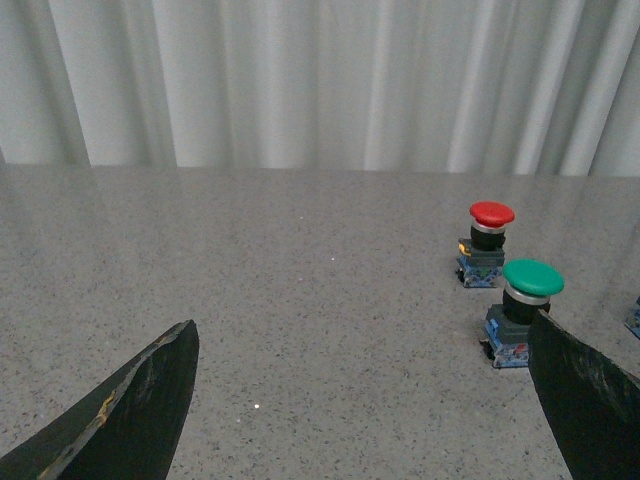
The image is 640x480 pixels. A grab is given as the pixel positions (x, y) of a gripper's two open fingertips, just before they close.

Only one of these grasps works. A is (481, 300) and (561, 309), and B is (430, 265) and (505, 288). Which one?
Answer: A

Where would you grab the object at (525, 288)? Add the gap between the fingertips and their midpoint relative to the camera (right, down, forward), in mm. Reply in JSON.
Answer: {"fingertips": [[478, 294], [569, 323]], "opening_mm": 60, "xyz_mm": [143, 44, 280]}

